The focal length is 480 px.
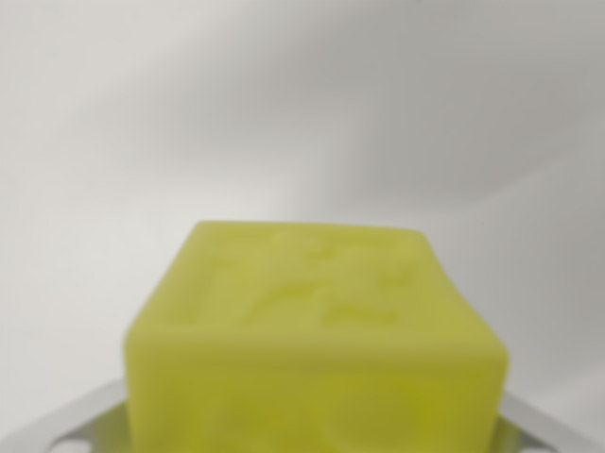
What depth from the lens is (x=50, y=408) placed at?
242 mm

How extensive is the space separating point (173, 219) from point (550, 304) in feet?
0.582

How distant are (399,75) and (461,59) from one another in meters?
0.025

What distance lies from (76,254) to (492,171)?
0.187 m

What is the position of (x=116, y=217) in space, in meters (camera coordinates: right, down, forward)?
(-0.085, -0.005, 0.211)

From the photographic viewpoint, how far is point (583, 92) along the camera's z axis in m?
0.195

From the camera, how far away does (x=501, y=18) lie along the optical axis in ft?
0.612

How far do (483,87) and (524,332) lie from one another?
0.117 m

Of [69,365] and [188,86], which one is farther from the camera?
[69,365]

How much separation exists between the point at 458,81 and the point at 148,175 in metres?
0.134

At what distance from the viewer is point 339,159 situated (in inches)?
8.01

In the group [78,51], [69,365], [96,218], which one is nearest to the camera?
[78,51]

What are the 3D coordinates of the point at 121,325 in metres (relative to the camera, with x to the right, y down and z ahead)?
(-0.089, 0.046, 0.228)

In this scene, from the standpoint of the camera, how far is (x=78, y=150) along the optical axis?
0.202 metres

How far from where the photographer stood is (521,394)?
24.0 centimetres

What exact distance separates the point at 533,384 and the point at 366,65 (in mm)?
174

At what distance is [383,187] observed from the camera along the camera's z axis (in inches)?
8.16

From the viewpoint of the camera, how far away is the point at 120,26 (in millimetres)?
187

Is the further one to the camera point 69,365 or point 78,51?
point 69,365

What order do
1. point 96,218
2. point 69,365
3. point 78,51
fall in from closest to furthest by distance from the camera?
point 78,51
point 96,218
point 69,365

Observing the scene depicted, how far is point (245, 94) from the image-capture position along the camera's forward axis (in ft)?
0.640

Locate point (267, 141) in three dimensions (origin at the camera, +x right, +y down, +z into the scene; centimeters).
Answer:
(-1.8, -3.7, 20.1)

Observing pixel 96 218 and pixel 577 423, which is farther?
pixel 577 423
